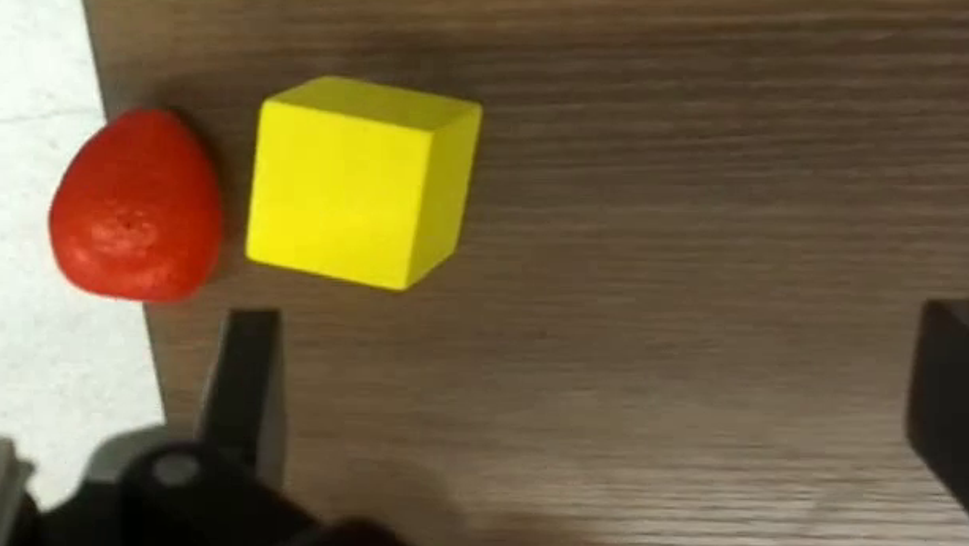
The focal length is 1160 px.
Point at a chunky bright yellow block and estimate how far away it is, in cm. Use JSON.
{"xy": [364, 146], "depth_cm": 25.3}
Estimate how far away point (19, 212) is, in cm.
112.2
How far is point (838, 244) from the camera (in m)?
0.277
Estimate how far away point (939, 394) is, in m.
0.155
